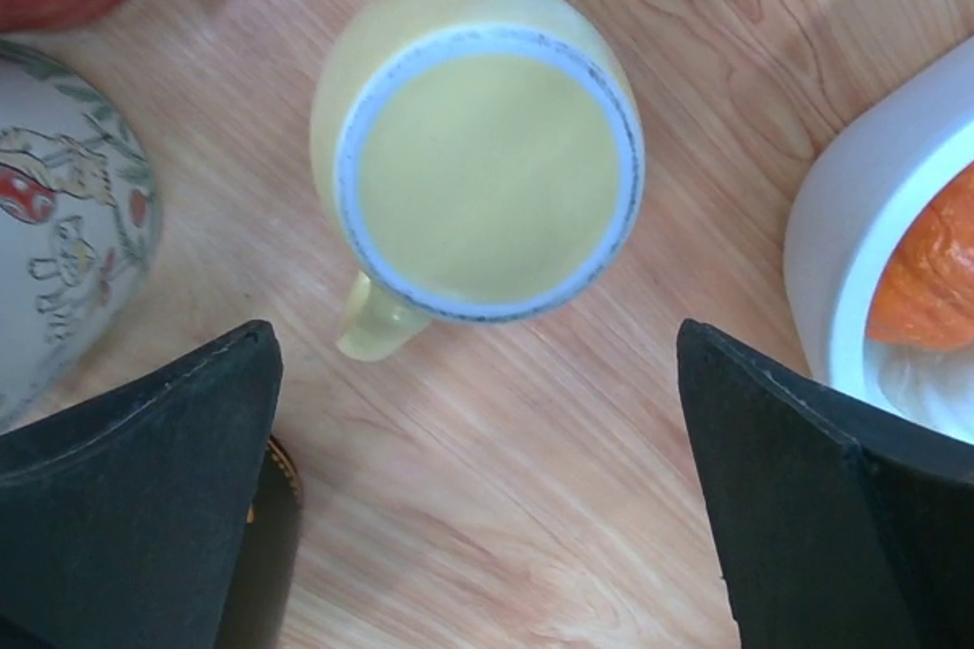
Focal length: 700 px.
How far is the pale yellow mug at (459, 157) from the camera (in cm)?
13.1
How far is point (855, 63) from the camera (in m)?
0.229
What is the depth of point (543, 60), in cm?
11.8
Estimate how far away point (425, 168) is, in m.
0.123
